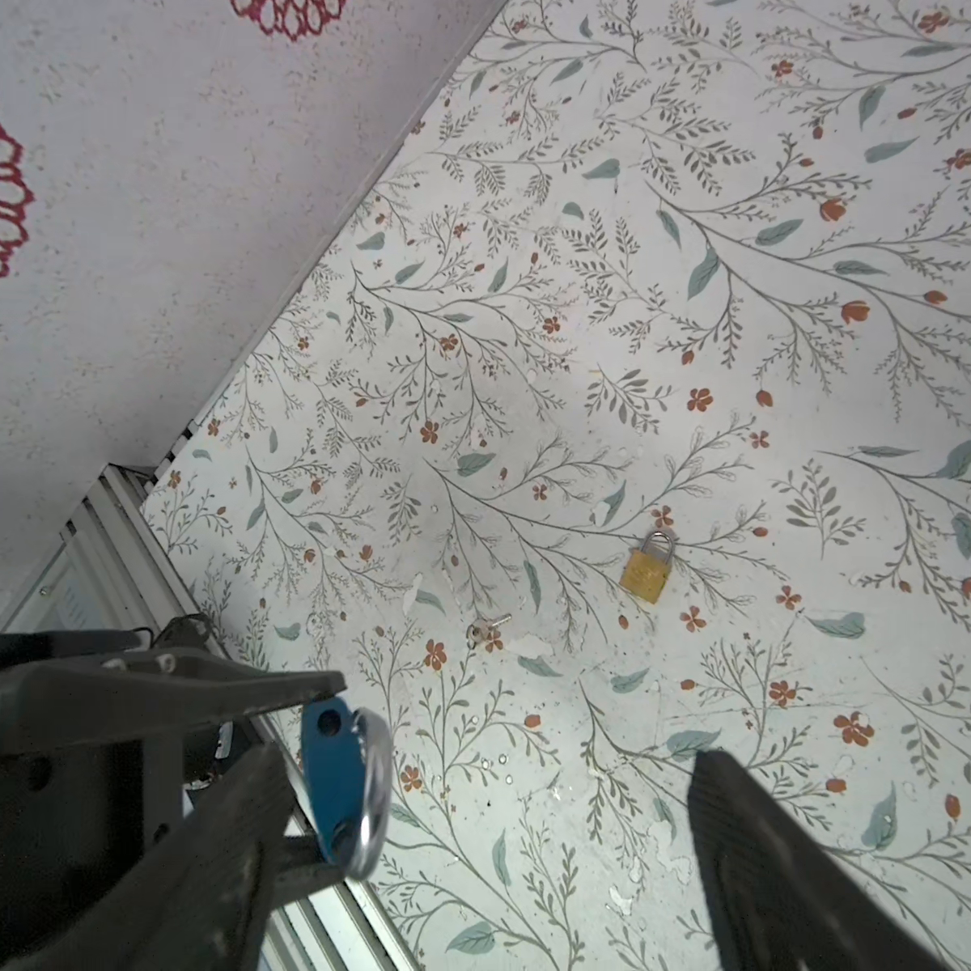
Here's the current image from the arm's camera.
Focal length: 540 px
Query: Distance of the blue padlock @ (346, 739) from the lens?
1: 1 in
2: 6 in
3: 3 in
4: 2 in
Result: 2
